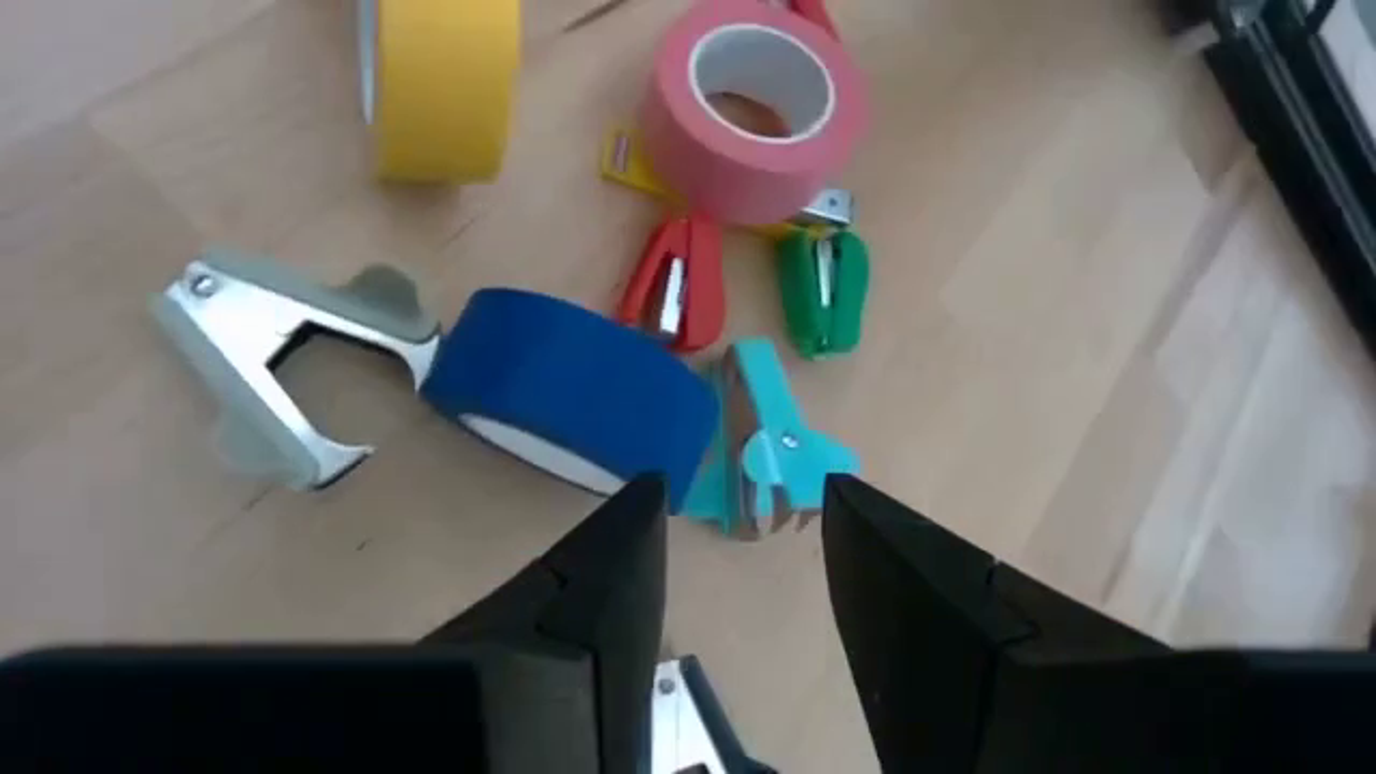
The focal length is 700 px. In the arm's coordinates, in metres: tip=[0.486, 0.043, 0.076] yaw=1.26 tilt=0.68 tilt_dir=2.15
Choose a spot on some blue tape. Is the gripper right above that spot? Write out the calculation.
Blue tape: at (577, 398)
Going straight down, the gripper lands at: (575, 502)
Gap right in the picture ≈ -0.019 m
Gap up in the picture ≈ 0.019 m
Picture right, in the arm's axes = (cos(yaw), sin(yaw)) = (cos(1.26), sin(1.26)) = (0.306, 0.952)
Picture up, in the arm's axes = (-sin(yaw), cos(yaw)) = (-0.952, 0.306)
Move = gap right · picture right + gap up · picture up = -0.019 · (0.306, 0.952) + 0.019 · (-0.952, 0.306) = (-0.024, -0.012) m
Target = tip + move = (0.486, 0.043) + (-0.024, -0.012) = (0.462, 0.031) m
Length of the move = √((-0.024)² + (-0.012)²) = 0.027 m
Lined up (within 0.02 m)? 0.027 ≥ 0.02, so no
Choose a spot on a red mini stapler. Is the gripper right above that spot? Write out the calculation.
Red mini stapler: at (678, 282)
Going straight down, the gripper lands at: (575, 502)
Gap right in the picture ≈ 0.024 m
Gap up in the picture ≈ 0.060 m
Picture right, in the arm's axes = (cos(yaw), sin(yaw)) = (cos(1.26), sin(1.26)) = (0.306, 0.952)
Picture up, in the arm's axes = (-sin(yaw), cos(yaw)) = (-0.952, 0.306)
Move = gap right · picture right + gap up · picture up = 0.024 · (0.306, 0.952) + 0.060 · (-0.952, 0.306) = (-0.050, 0.041) m
Target = tip + move = (0.486, 0.043) + (-0.050, 0.041) = (0.436, 0.084) m
Length of the move = √((-0.050)² + 0.041²) = 0.065 m
Lined up (within 0.02 m)? 0.065 ≥ 0.02, so no
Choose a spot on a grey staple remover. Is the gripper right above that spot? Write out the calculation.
Grey staple remover: at (241, 330)
Going straight down, the gripper lands at: (575, 502)
Gap right in the picture ≈ -0.079 m
Gap up in the picture ≈ 0.036 m
Picture right, in the arm's axes = (cos(yaw), sin(yaw)) = (cos(1.26), sin(1.26)) = (0.306, 0.952)
Picture up, in the arm's axes = (-sin(yaw), cos(yaw)) = (-0.952, 0.306)
Move = gap right · picture right + gap up · picture up = -0.079 · (0.306, 0.952) + 0.036 · (-0.952, 0.306) = (-0.058, -0.064) m
Target = tip + move = (0.486, 0.043) + (-0.058, -0.064) = (0.428, -0.021) m
Length of the move = √((-0.058)² + (-0.064)²) = 0.086 m
Lined up (within 0.02 m)? 0.086 ≥ 0.02, so no
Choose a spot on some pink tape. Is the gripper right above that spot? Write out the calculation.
Pink tape: at (751, 99)
Going straight down, the gripper lands at: (575, 502)
Gap right in the picture ≈ 0.053 m
Gap up in the picture ≈ 0.128 m
Picture right, in the arm's axes = (cos(yaw), sin(yaw)) = (cos(1.26), sin(1.26)) = (0.306, 0.952)
Picture up, in the arm's axes = (-sin(yaw), cos(yaw)) = (-0.952, 0.306)
Move = gap right · picture right + gap up · picture up = 0.053 · (0.306, 0.952) + 0.128 · (-0.952, 0.306) = (-0.106, 0.090) m
Target = tip + move = (0.486, 0.043) + (-0.106, 0.090) = (0.380, 0.133) m
Length of the move = √((-0.106)² + 0.090²) = 0.139 m
Lined up (within 0.02 m)? 0.139 ≥ 0.02, so no
